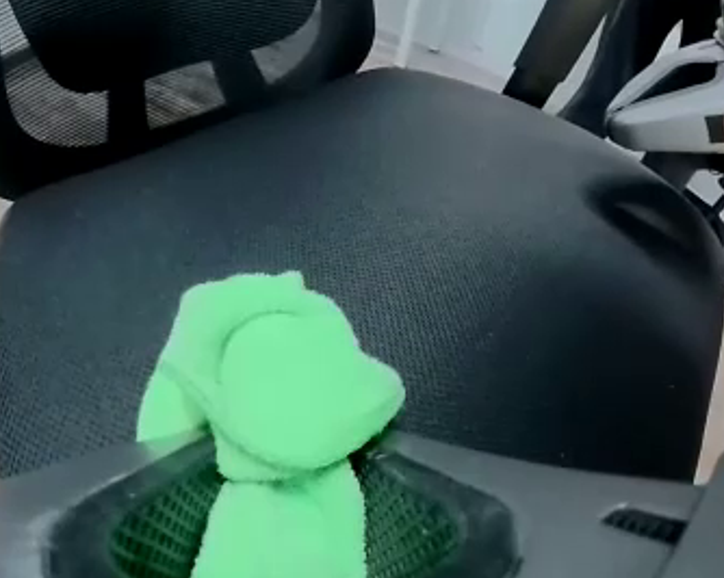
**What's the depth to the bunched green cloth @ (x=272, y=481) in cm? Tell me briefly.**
Depth: 9.1cm.

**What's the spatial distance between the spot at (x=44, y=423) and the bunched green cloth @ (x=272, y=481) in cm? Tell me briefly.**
I get 9.7cm.

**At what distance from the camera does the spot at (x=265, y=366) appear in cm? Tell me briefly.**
The spot at (x=265, y=366) sits about 9.7cm away.

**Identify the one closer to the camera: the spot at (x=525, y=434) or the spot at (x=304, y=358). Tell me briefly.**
The spot at (x=304, y=358) is closest.

